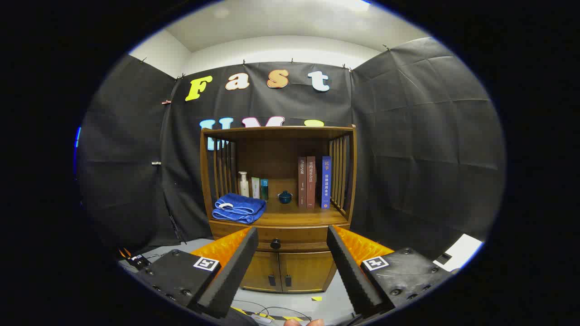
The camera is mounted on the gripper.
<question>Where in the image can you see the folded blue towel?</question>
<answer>(239, 208)</answer>
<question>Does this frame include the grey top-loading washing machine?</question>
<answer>no</answer>
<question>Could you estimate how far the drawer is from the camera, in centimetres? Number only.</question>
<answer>49.0</answer>
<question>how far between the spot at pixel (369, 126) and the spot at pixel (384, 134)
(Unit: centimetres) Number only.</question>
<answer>17.0</answer>
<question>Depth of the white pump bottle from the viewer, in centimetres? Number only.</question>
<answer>72.5</answer>
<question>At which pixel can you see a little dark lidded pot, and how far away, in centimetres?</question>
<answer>(284, 197), 72.3 centimetres</answer>
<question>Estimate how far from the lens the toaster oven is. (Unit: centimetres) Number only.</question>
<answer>not visible</answer>
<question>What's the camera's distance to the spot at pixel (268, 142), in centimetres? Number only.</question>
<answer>81.5</answer>
